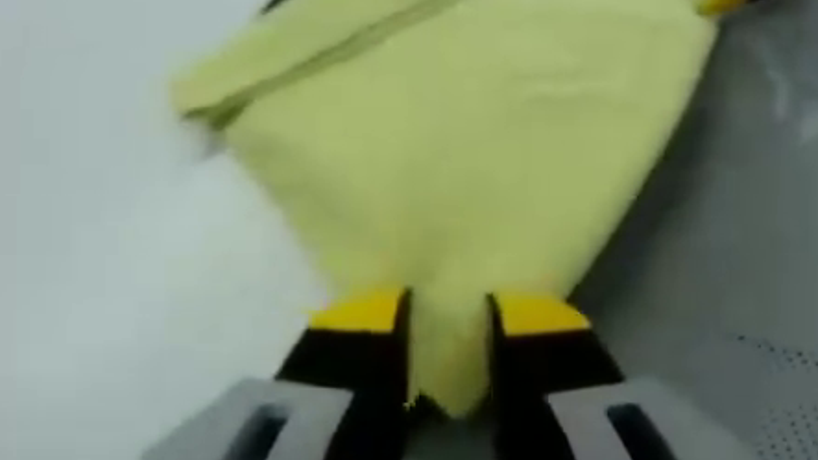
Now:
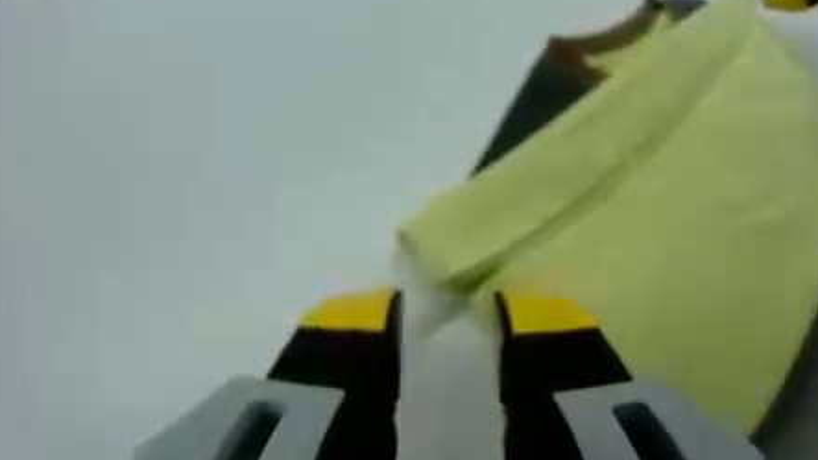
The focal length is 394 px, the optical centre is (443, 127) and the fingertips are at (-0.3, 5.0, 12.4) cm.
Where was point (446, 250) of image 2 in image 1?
[202, 89]
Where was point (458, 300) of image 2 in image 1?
[215, 137]
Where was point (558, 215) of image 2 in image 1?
[311, 59]
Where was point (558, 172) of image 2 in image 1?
[315, 24]
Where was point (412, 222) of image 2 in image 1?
[184, 73]
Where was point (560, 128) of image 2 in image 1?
out of view
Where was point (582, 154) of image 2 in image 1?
[344, 10]
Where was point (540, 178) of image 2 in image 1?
[295, 28]
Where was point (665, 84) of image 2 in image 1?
out of view
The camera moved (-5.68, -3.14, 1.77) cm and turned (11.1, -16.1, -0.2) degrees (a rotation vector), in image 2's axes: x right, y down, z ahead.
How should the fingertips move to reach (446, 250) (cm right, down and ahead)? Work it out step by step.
Match in image 1: (202, 89)
Lens distortion: too large to triangulate
Depth ≈ 14.0 cm
Right of the camera = (x − centre x) × depth ÷ focal length = (446 − 443) × 14.0 ÷ 394 = 0.1 cm
Down from the camera = (y − centre y) × depth ÷ focal length = (250 − 127) × 14.0 ÷ 394 = 4.4 cm
Offset = (right, down, depth) − fingertips = (0.1, 4.4, 14.0) − (-0.3, 5.0, 12.4) = (0.4, -0.6, 1.6) cm
Is that point where the fingertips would close? no
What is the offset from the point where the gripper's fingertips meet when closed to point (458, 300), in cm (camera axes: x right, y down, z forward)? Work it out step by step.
Match in image 1: (215, 137)
Lens distortion: too large to triangulate
Depth ≈ 13.8 cm
Right of the camera ≈ 0.6 cm
Down from the camera ≈ 6.5 cm
Offset = (right, down, depth) − fingertips = (0.6, 6.5, 13.8) − (-0.3, 5.0, 12.4) = (0.9, 1.5, 1.4) cm
Is that point where the fingertips would close? maybe
